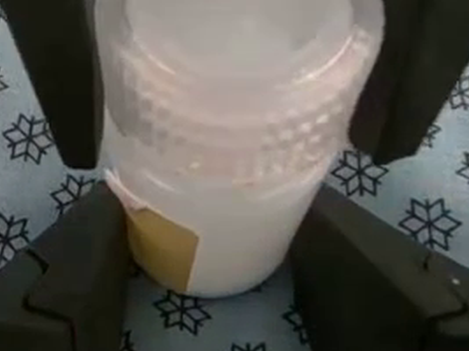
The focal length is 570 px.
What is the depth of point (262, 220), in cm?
7.7
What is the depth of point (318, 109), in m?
0.064
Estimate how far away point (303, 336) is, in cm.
9.5
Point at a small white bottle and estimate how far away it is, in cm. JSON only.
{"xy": [234, 102], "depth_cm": 6.3}
